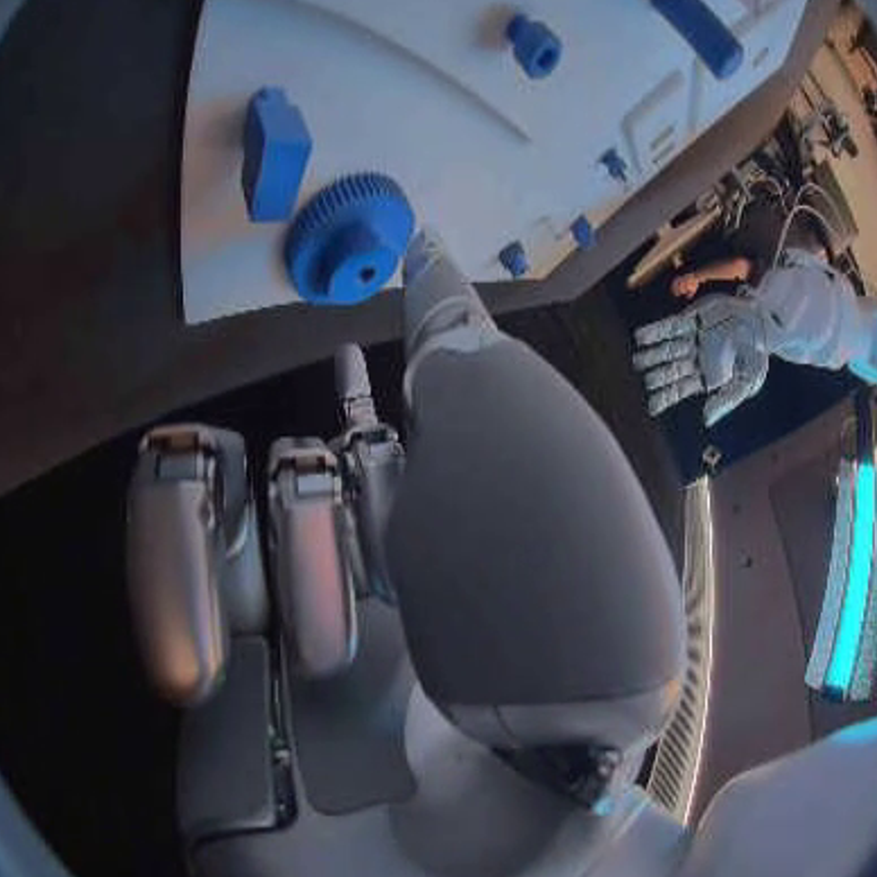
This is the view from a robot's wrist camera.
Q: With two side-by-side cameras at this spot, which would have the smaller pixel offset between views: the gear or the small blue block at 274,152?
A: the gear
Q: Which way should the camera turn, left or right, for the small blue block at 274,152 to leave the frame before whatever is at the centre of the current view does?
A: right
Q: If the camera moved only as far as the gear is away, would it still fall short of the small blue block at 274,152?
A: no
